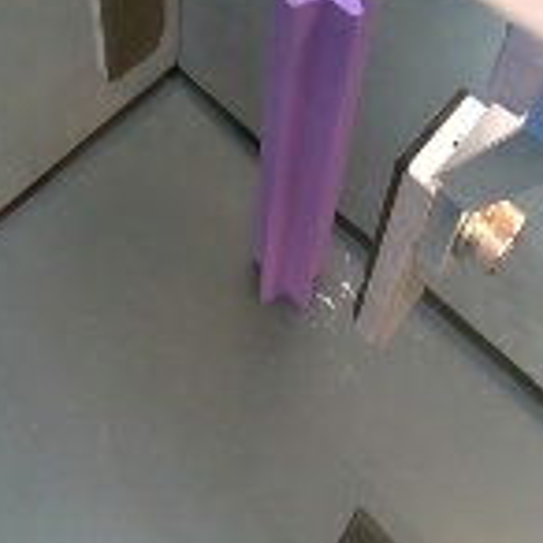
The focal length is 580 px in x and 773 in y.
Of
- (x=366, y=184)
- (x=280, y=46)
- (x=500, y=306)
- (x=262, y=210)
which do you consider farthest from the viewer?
(x=366, y=184)

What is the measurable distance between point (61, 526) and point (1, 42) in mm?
223

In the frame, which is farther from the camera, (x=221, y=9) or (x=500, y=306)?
(x=221, y=9)

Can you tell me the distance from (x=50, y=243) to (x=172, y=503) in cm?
14.8

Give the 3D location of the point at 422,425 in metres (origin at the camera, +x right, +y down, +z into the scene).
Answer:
(0.079, 0.062, 0.319)

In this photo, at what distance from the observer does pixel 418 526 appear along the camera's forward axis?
293 mm

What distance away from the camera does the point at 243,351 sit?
329mm

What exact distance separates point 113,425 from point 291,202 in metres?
0.128

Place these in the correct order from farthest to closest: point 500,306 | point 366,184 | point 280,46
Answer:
point 366,184
point 500,306
point 280,46

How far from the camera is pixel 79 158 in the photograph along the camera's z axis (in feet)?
1.263

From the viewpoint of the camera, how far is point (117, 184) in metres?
0.376

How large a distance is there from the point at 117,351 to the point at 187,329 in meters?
0.041

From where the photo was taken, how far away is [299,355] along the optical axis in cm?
33.1

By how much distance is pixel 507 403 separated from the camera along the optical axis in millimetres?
330

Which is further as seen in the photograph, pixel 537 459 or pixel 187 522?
pixel 537 459

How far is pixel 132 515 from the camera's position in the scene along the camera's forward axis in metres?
0.279

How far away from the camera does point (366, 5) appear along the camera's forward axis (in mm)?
246

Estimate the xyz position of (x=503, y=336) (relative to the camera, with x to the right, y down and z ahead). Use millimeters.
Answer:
(125, 27, 331)

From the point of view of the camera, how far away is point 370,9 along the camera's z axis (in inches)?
9.76

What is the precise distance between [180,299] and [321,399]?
9.2 centimetres

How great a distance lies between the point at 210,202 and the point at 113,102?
0.090 m

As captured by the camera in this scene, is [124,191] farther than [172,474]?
Yes

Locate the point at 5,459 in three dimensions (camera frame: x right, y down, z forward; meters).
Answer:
(-0.137, 0.073, 0.284)
